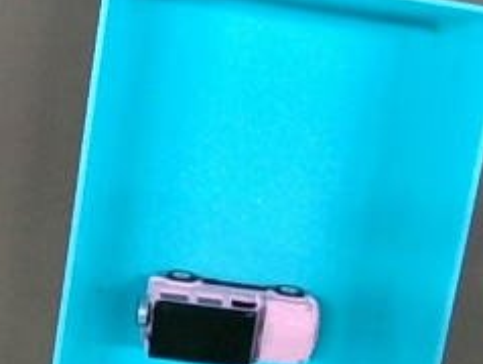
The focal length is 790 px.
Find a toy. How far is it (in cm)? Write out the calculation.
Location: (195, 318)
Edges: (139, 310), (318, 334)
Size in pixels = sqrt((318 - 139)^2 + (334 - 310)^2) = 181 px
Real size ≈ 12.9 cm
Distance from the camera = focal length * real size / size in pixels = 790 * 12.9 / 181 = 56.3 cm
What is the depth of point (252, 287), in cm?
58.1
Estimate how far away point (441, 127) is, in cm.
52.1
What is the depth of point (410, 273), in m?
0.533
